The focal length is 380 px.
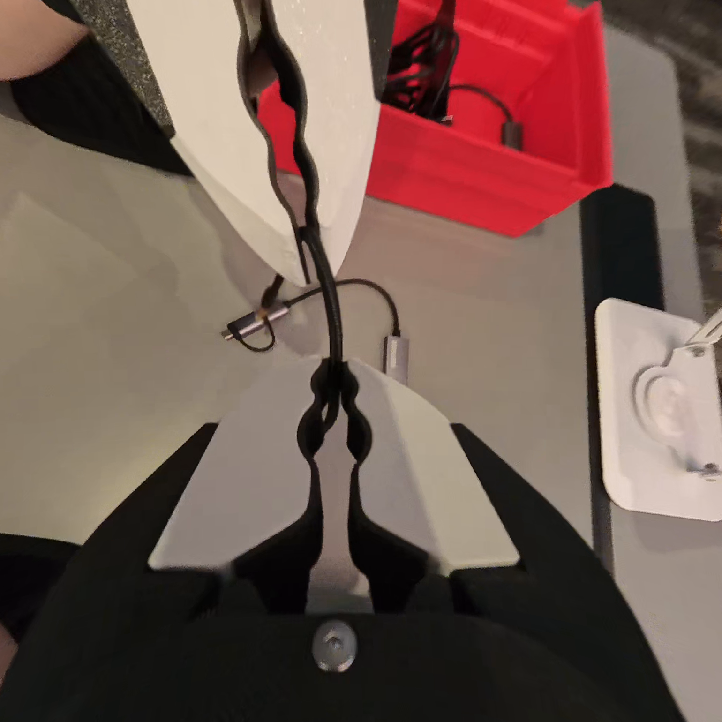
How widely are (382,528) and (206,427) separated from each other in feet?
0.167

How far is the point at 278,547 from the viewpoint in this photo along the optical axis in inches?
2.54

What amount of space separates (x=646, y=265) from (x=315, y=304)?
41.6cm

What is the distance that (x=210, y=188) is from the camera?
11.4 centimetres

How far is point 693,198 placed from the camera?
1860 mm

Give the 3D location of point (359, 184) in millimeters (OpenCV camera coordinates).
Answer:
(-1, -57, 127)

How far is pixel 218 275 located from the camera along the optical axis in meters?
0.318

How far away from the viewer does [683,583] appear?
378 millimetres

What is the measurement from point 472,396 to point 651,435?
0.209 meters

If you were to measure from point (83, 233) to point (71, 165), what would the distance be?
61 millimetres

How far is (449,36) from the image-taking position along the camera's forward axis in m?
0.326

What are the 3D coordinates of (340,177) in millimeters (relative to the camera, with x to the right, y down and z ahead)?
(-7, -57, 122)

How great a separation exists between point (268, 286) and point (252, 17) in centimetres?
20.8

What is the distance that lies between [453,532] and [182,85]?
129 mm

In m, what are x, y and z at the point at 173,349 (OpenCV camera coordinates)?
(-0.149, -0.008, 0.290)

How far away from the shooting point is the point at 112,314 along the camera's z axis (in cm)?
28.3

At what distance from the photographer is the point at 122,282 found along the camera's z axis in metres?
0.292

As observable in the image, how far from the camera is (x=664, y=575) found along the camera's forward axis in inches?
14.70
